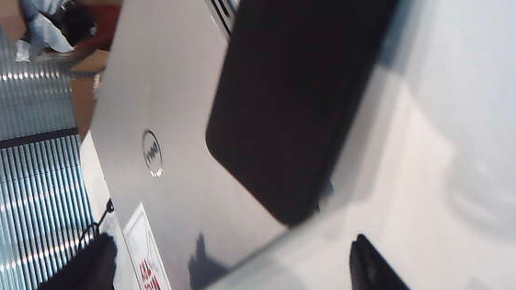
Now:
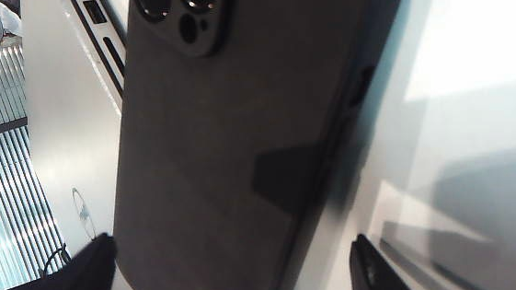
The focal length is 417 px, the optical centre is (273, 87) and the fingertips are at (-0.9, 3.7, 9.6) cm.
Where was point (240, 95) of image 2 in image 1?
out of view
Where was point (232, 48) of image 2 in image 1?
out of view
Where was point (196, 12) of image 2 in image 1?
out of view
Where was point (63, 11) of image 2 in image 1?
out of view
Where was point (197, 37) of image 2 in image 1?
out of view
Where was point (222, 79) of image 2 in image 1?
out of view
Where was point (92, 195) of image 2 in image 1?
[169, 125]
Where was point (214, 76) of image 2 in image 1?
out of view
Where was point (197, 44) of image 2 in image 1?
out of view
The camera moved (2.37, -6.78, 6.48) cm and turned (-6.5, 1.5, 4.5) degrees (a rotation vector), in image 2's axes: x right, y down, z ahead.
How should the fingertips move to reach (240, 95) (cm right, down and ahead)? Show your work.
Same point in image 1: out of view, so can't triangulate
Estimated depth: about 10.2 cm
Right of the camera = (x - centre x) * depth / focal length = (240 - 273) * 10.2 / 417 = -0.8 cm
Down from the camera = (y - centre y) * depth / focal length = (95 - 87) * 10.2 / 417 = 0.2 cm
Offset = (right, down, depth) - fingertips = (-0.8, 0.2, 10.2) - (-0.9, 3.7, 9.6) = (0.1, -3.5, 0.6) cm
Would the fingertips close on that exact spot? no
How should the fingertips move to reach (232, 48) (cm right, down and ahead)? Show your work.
Same point in image 1: out of view, so can't triangulate
Estimated depth: about 10.0 cm
Right of the camera = (x - centre x) * depth / focal length = (232 - 273) * 10.0 / 417 = -1.0 cm
Down from the camera = (y - centre y) * depth / focal length = (48 - 87) * 10.0 / 417 = -0.9 cm
Offset = (right, down, depth) - fingertips = (-1.0, -0.9, 10.0) - (-0.9, 3.7, 9.6) = (-0.1, -4.6, 0.4) cm
Would the fingertips close on that exact spot? no
